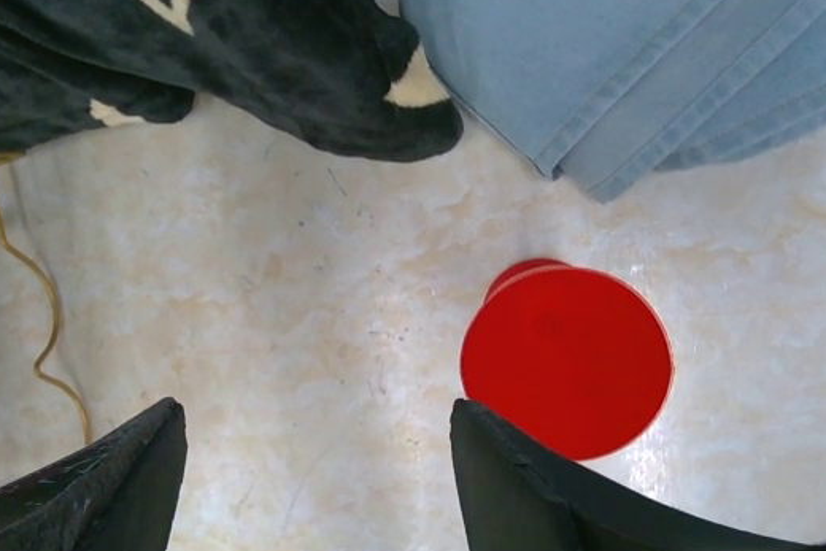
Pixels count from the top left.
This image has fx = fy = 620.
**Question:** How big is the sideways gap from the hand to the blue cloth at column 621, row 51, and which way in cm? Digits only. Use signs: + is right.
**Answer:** +16.5

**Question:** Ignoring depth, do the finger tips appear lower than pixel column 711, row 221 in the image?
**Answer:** yes

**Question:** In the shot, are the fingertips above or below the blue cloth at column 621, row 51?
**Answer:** below

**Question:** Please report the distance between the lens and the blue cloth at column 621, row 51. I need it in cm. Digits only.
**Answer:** 34.6

